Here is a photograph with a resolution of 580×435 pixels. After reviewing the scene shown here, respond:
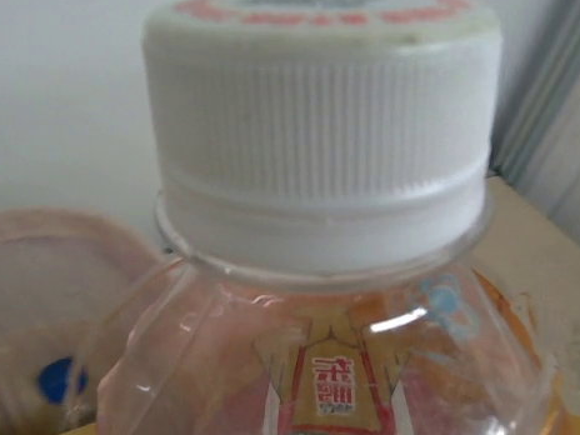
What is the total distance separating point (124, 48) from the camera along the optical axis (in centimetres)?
53.1

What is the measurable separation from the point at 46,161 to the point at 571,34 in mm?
820

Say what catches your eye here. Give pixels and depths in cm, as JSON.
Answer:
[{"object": "blue cap", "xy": [55, 380], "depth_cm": 37.1}]

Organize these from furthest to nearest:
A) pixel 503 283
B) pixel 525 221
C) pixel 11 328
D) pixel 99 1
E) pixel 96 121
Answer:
pixel 525 221 → pixel 503 283 → pixel 96 121 → pixel 99 1 → pixel 11 328

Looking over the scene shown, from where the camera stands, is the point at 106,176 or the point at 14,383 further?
the point at 106,176

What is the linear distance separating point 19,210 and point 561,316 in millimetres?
701

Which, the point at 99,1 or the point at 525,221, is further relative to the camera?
the point at 525,221

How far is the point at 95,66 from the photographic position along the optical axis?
530 millimetres

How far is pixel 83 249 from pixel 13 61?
0.276 metres

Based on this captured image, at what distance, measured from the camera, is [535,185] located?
36.85 inches

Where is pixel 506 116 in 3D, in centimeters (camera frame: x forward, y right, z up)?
(94.9, 43.2, 20.0)

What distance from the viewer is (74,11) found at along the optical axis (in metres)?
0.487

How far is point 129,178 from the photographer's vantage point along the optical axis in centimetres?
64.3

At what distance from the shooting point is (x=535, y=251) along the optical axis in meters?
0.787

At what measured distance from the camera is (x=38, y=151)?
1.844 feet

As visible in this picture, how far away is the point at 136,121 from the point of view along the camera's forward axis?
0.595 metres

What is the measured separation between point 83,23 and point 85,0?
0.022 metres

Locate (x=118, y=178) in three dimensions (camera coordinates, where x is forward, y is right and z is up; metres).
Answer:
(0.634, -0.216, 0.049)
